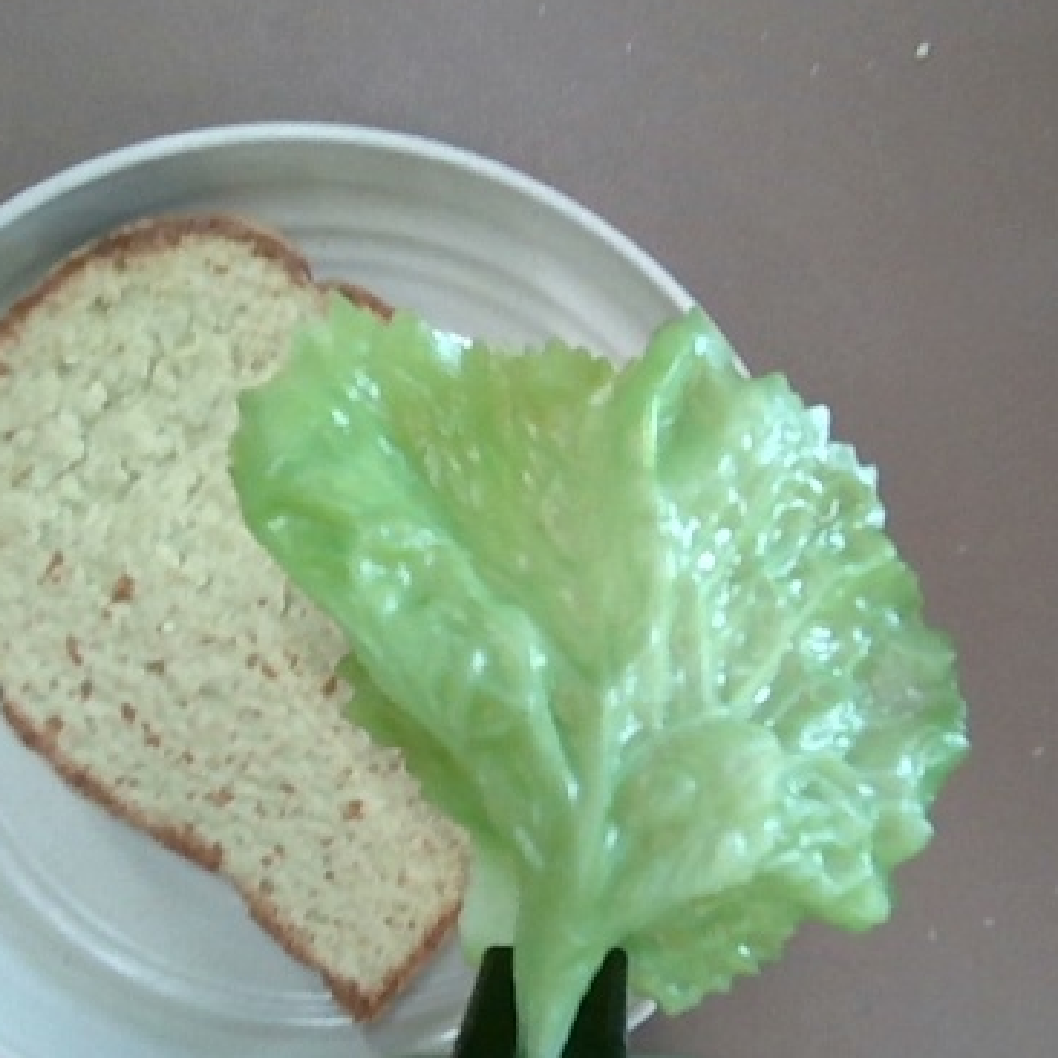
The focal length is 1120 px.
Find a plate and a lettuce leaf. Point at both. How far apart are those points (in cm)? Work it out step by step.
Plate: at (102, 967), depth ≈ 22.3 cm
Lettuce leaf: at (621, 595), depth ≈ 14.1 cm
Difference across the image ≈ 12.9 cm
Depth difference = 22.3 - 14.1 = 8.2 cm
Total distance = √(difference across the image² + depth difference²) = √(12.9² + 8.2²) = 15.3 cm
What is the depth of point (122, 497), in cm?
21.1
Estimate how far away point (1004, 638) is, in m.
0.268
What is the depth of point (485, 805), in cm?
14.2
